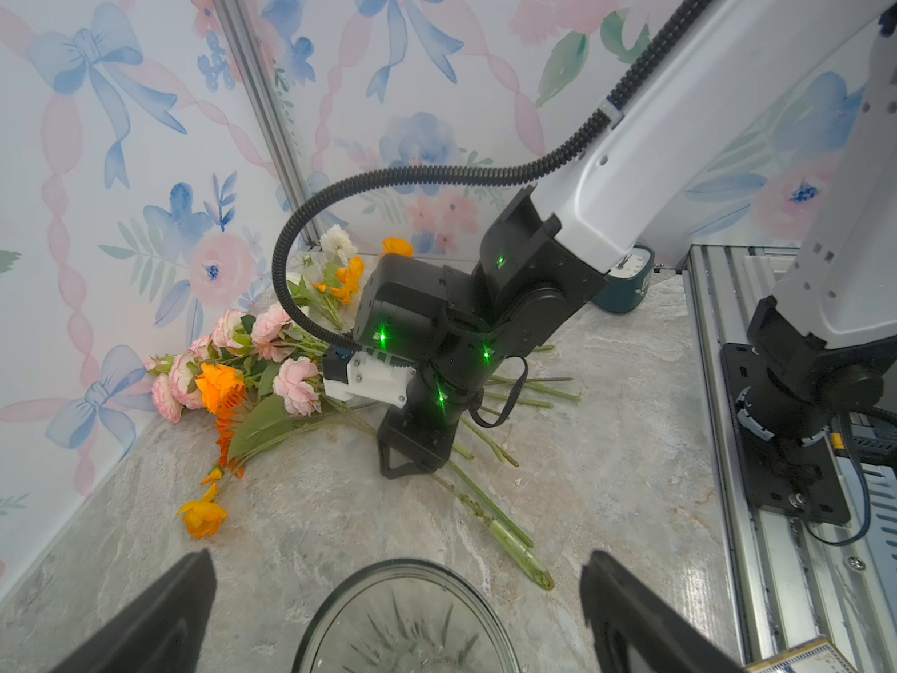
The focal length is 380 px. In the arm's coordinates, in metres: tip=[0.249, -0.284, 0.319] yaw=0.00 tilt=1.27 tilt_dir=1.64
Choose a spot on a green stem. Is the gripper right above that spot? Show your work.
Green stem: pixel (528, 541)
Going straight down, the gripper lands at: (450, 659)
Gap right in the picture ≈ 0.067 m
Gap up in the picture ≈ 0.111 m
Picture right, in the arm's axes = (cos(yaw), sin(yaw)) = (cos(0.00), sin(0.00)) = (1.000, 0.000)
Picture up, in the arm's axes = (-sin(yaw), cos(yaw)) = (0.000, 1.000)
Move = gap right × picture right + gap up × picture up = 0.067 × (1.000, 0.000) + 0.111 × (0.000, 1.000) = (0.067, 0.111) m
New position = tip + move = (0.249, -0.284) + (0.067, 0.111) = (0.316, -0.173) m
Length of the move = √(0.067² + 0.111²) = 0.130 m
Lined up (within 0.02 m)? 0.130 ≥ 0.02, so no
